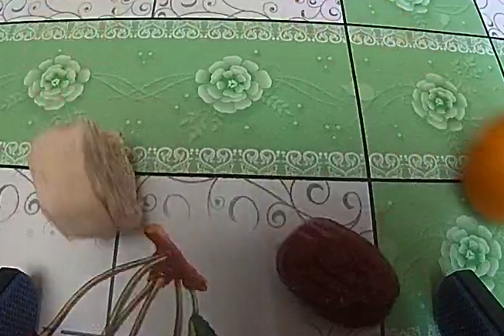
Input: A vertical line starts at the photo's centre and slides sideways. To reach a side edge without ever crossing the red jujube, which way should it slide, left or right?
Output: left
Input: After the wrist spins the camera 360 degrees about its viewing axis, where does the red jujube appear, left or right?
Output: right
